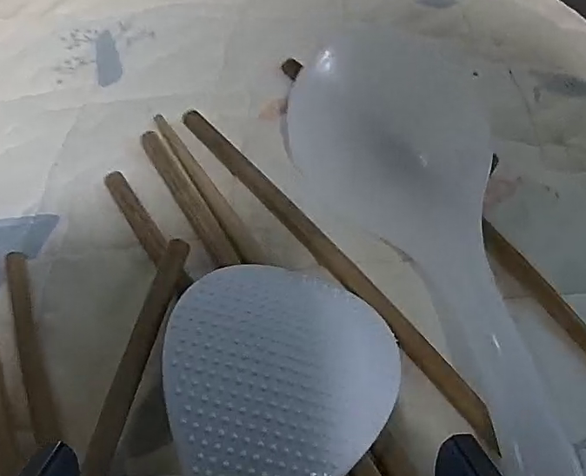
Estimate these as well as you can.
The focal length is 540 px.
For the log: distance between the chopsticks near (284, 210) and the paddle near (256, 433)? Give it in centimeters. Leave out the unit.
9
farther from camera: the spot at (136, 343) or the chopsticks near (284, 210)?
chopsticks near (284, 210)
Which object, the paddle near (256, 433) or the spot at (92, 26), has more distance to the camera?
spot at (92, 26)
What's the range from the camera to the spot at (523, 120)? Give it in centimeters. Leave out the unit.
24
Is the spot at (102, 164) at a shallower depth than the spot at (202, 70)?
yes
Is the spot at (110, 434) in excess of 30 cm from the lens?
no
